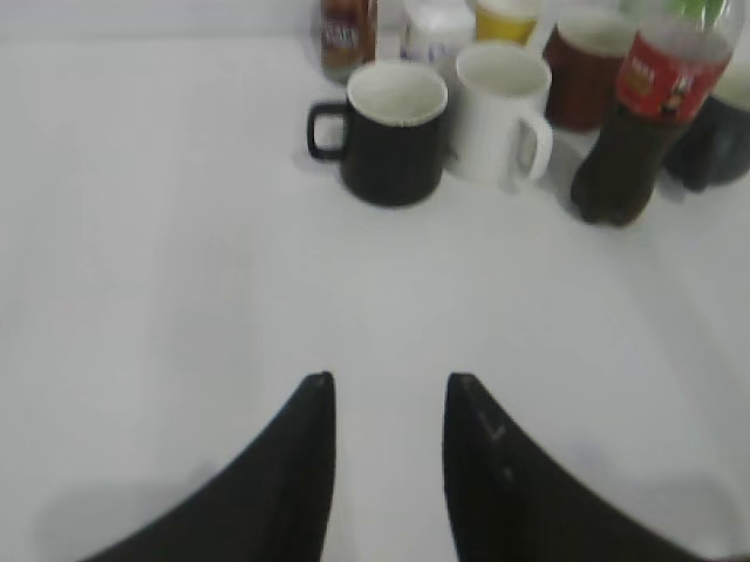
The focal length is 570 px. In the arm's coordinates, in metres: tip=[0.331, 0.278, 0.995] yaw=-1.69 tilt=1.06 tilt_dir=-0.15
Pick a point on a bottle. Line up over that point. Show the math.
Bottle: at (686, 40)
Spot straight below the gripper: below the picture
Offset right in the picture ≈ 0.199 m
Offset up in the picture ≈ 0.299 m
Picture right, in the arm's axes = (cos(yaw), sin(yaw)) = (cos(-1.69), sin(-1.69)) = (-0.119, -0.993)
Picture up, in the arm's axes = (-sin(yaw), cos(yaw)) = (0.993, -0.119)
Move = offset right × picture right + offset up × picture up = 0.199 × (-0.119, -0.993) + 0.299 × (0.993, -0.119) = (0.273, -0.233) m
Target = tip + move = (0.331, 0.278) + (0.273, -0.233) = (0.604, 0.045) m
Distance to move = √(0.273² + (-0.233)²) = 0.359 m
Lined up before moving (within 0.02 m)? 0.359 ≥ 0.02, so no
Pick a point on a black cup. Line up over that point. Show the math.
Black cup: at (391, 155)
Spot straight below the gripper: below the picture
Offset right in the picture ≈ 0.018 m
Offset up in the picture ≈ 0.298 m
Picture right, in the arm's axes = (cos(yaw), sin(yaw)) = (cos(-1.69), sin(-1.69)) = (-0.119, -0.993)
Picture up, in the arm's axes = (-sin(yaw), cos(yaw)) = (0.993, -0.119)
Move = offset right × picture right + offset up × picture up = 0.018 × (-0.119, -0.993) + 0.298 × (0.993, -0.119) = (0.294, -0.053) m
Target = tip + move = (0.331, 0.278) + (0.294, -0.053) = (0.625, 0.225) m
Distance to move = √(0.294² + (-0.053)²) = 0.299 m
Lined up before moving (within 0.02 m)? 0.299 ≥ 0.02, so no
